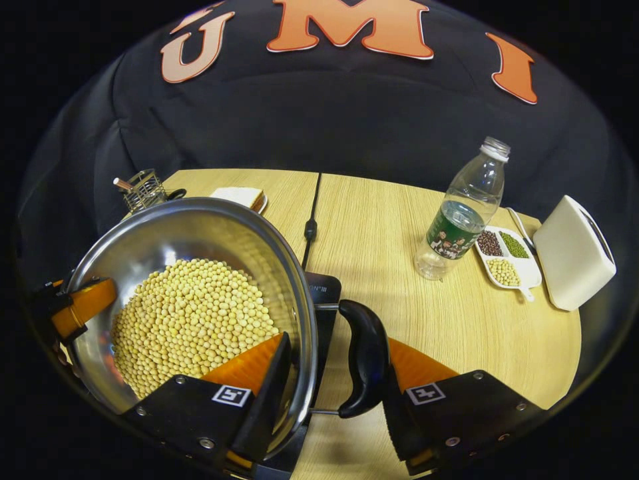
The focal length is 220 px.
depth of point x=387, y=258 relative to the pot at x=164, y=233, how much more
11.7 centimeters
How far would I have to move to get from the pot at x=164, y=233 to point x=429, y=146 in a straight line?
55.0 centimeters
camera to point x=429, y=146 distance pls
42.0 centimeters
